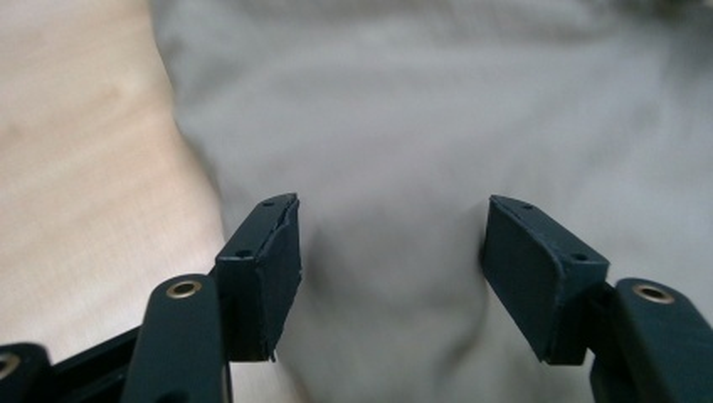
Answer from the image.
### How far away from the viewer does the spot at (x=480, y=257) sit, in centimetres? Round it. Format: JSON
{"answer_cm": 10}

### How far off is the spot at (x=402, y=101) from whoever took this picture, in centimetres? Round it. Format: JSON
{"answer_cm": 13}

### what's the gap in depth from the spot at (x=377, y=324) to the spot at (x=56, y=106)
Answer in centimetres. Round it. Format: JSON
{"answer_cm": 8}

